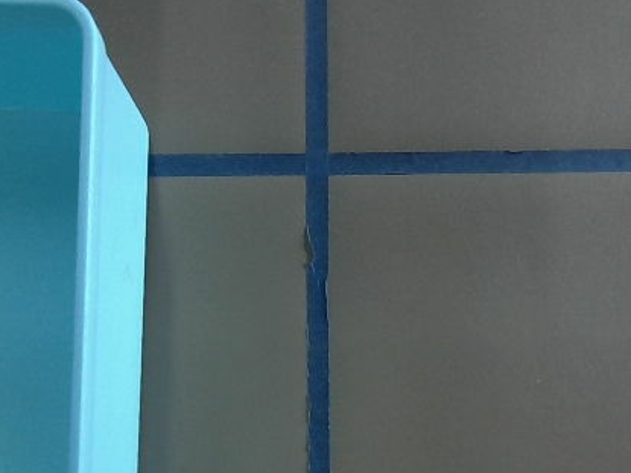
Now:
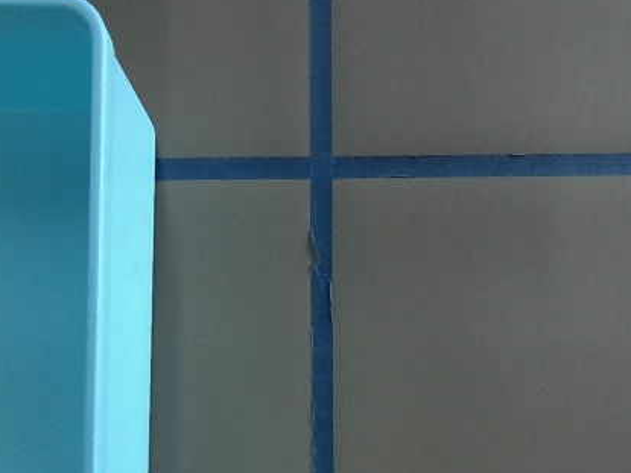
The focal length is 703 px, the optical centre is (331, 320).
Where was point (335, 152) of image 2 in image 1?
[331, 149]
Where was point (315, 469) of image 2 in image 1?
[310, 467]
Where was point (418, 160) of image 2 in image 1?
[415, 156]
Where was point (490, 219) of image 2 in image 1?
[486, 216]
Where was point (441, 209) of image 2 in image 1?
[438, 205]
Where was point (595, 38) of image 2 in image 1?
[592, 34]
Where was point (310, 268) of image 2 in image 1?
[306, 265]
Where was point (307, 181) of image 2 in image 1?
[303, 178]
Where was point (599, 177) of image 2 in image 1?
[596, 173]
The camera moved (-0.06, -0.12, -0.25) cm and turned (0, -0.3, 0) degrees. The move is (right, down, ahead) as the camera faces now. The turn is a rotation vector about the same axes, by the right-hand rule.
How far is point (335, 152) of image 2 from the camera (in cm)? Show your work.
Same point in image 1: (331, 149)
Lens distortion: small
With the camera's turn undone = (331, 149) rotated by (0, 0.3, 0) degrees = (335, 149)
Parallax in y = 149 - 152 = -3 px, too small to triangulate
Depth: about 32.7 cm
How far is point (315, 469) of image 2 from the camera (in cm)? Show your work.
Same point in image 1: (310, 467)
Lens distortion: small
With the camera's turn undone = (310, 467) rotated by (0, 0.3, 0) degrees = (314, 467)
Parallax in y = 467 - 469 = -2 px, too small to triangulate
Depth: about 32.7 cm
